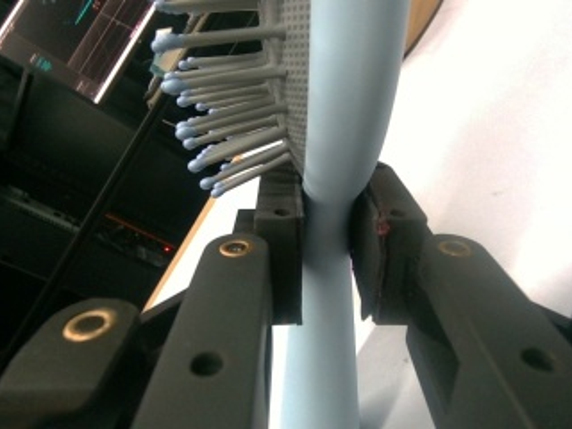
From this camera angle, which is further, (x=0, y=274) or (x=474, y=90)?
(x=0, y=274)

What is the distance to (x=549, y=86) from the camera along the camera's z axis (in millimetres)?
148

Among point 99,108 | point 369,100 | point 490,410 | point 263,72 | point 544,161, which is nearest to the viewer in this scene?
point 490,410

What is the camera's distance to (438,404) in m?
0.070

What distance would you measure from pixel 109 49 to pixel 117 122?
0.260 m

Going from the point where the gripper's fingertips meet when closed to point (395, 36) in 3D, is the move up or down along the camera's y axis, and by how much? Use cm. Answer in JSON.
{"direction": "up", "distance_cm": 3.0}

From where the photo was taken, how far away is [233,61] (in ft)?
0.356

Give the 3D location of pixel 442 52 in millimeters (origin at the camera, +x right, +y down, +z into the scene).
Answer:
(90, -93, 218)

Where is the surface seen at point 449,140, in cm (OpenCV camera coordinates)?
(7.8, -3.5, 18.0)

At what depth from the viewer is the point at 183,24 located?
5.028 ft

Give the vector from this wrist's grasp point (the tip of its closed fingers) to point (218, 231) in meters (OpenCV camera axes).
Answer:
(-0.074, 0.021, 0.269)

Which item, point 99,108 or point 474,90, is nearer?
point 474,90

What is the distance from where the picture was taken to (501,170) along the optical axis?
148 mm

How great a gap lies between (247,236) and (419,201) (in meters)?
0.117

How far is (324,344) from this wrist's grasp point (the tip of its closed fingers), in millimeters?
41

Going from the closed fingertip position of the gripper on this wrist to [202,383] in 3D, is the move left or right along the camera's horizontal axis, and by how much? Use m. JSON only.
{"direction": "left", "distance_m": 0.021}

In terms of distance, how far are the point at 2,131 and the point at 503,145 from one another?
2017mm

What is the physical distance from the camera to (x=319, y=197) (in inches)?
3.76

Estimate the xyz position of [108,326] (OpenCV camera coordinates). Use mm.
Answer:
(-28, 18, 63)

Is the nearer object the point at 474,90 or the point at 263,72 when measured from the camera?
the point at 263,72

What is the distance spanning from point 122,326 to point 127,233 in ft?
6.497

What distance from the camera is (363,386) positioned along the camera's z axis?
0.154 metres

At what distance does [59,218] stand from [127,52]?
82.2cm

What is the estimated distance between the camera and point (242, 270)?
73 millimetres

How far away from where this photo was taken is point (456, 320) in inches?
2.40

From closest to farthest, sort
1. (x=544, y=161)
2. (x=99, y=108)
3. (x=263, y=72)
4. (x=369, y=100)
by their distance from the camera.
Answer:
(x=369, y=100), (x=263, y=72), (x=544, y=161), (x=99, y=108)
